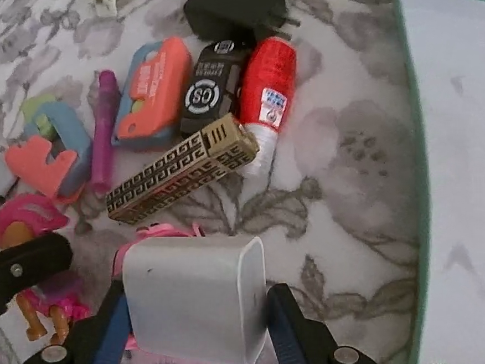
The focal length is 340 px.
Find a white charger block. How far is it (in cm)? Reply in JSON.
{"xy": [194, 293], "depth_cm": 9.5}
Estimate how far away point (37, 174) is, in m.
0.196
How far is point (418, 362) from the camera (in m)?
0.093
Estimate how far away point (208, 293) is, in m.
0.094
